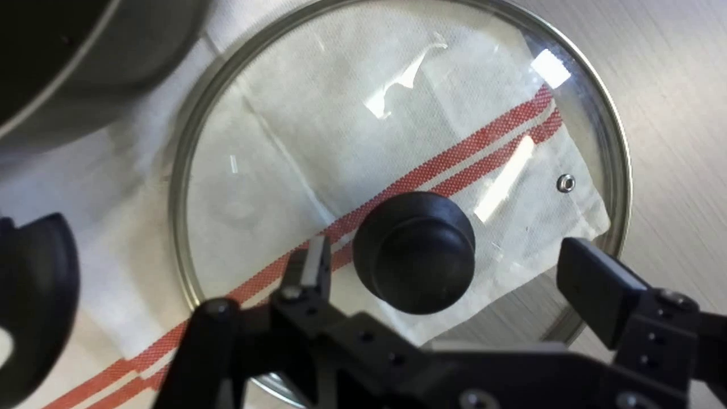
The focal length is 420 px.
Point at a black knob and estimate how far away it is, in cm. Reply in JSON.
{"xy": [415, 234], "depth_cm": 17.6}
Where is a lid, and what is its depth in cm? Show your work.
Pixel: (384, 98)
Opposite edges: (173, 170), (629, 173)
Span in pixels = √((629 − 173)² + (173 − 170)²) = 456 px
Real span ≈ 24.6 cm
Distance = focal length × real span ÷ span in pixels = 420 × 24.6 ÷ 456 = 22.7 cm
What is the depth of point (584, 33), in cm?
21.2
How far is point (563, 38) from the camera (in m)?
0.211
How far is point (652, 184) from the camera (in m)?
0.235
